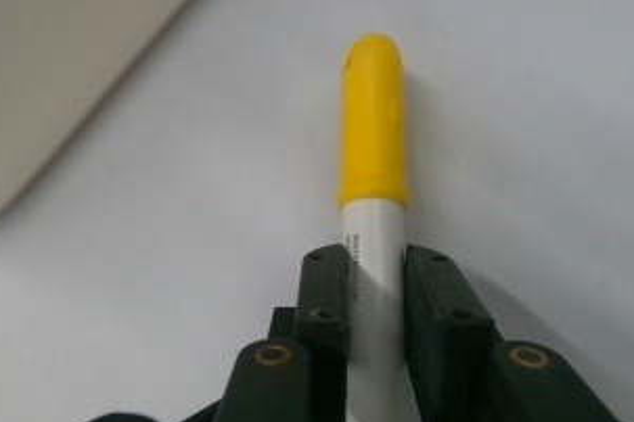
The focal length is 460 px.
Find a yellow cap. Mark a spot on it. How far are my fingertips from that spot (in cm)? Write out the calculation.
Where the fingertips would meet: at (364, 275), depth ≈ 11.2 cm
Yellow cap: at (373, 124), depth ≈ 9.6 cm
Forward = object depth − fingertip depth = 9.6 − 11.2 = -1.6 cm
Right of the fingertips ≈ 0.1 cm
Down from the fingertips ≈ -3.3 cm
Straight-line distance = √(forward² + right² + down²) = √((-1.6)² + 0.1² + (-3.3)²) = 3.7 cm
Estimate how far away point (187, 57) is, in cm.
15.3
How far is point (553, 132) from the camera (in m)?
0.125
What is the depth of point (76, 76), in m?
0.133
